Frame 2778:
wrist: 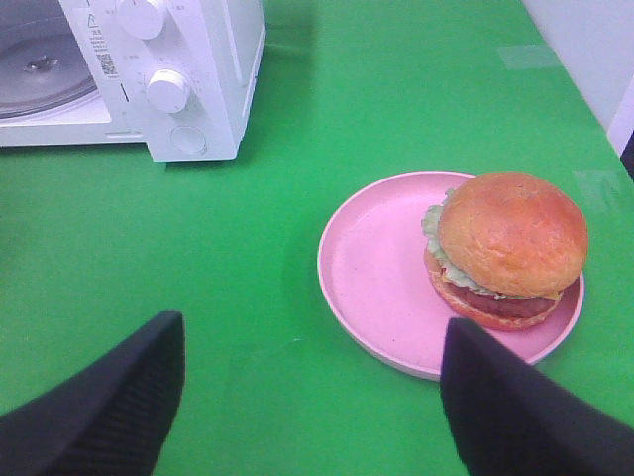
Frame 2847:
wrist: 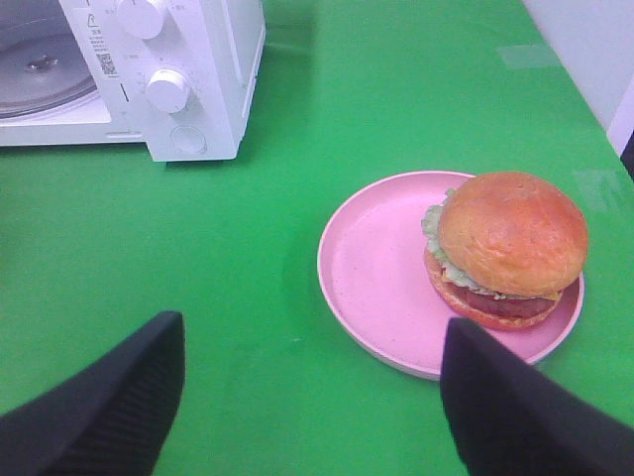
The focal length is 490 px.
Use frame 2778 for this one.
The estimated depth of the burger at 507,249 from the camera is 33.5 centimetres.
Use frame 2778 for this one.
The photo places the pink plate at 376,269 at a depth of 43.4 centimetres.
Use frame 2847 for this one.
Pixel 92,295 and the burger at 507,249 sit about 34.5 centimetres from each other.
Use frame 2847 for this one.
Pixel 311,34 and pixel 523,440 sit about 72.1 centimetres from each other.
